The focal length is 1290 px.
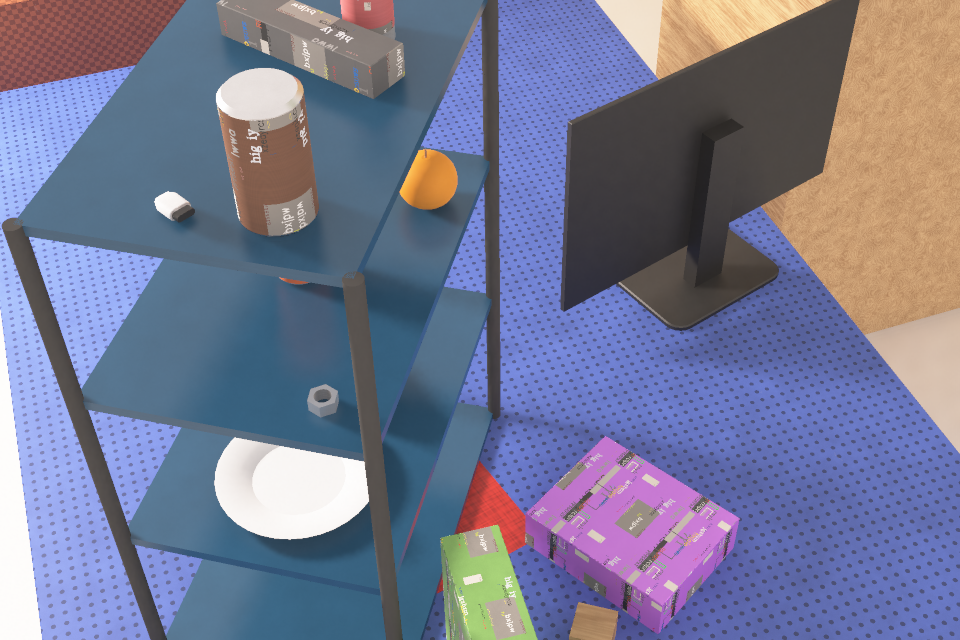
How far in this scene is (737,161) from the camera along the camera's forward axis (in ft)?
5.911

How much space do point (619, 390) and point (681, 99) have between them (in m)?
0.408

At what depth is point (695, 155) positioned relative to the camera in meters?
1.778

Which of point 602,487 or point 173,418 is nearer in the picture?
point 173,418

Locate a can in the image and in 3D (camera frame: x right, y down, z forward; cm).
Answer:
(268, 151), at (-16.0, -12.7, 97.4)

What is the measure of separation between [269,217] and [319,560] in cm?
45.4

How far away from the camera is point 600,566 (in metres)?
1.522

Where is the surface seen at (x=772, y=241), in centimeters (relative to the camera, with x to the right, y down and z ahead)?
(45.7, -12.3, 201.6)

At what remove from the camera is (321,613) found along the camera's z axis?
1534 mm

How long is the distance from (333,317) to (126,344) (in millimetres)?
202

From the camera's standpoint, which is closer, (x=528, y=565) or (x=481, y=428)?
(x=528, y=565)

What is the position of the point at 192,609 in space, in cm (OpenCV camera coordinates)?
(-34.4, 34.6, 154.1)

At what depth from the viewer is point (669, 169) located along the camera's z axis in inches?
69.29

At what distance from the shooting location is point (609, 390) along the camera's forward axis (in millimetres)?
1798

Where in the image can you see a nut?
(324, 406)

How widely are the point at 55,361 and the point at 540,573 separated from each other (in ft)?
2.236

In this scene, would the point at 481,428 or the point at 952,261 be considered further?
the point at 952,261

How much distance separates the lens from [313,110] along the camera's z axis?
116.2cm

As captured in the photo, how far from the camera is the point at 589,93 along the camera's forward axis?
7.577 feet
